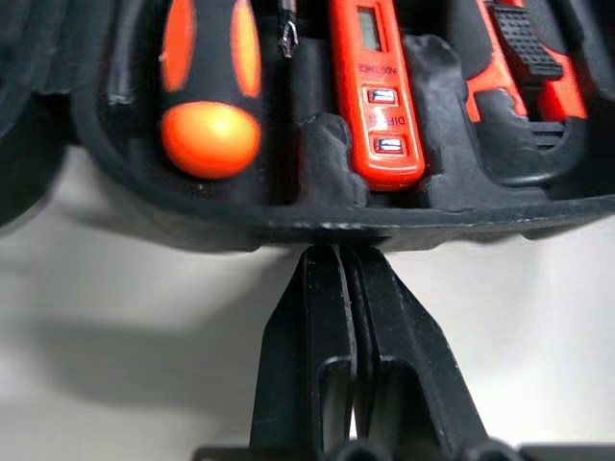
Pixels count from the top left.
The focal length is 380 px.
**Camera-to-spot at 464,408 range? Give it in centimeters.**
5.6 centimetres.

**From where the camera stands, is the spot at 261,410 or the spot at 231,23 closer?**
The spot at 261,410.

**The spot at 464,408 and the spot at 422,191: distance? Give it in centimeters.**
5.6 centimetres.

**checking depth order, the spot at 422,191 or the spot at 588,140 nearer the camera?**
The spot at 422,191.

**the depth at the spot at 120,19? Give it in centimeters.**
9.8 centimetres.

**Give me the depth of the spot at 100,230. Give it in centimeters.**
10.4 centimetres.

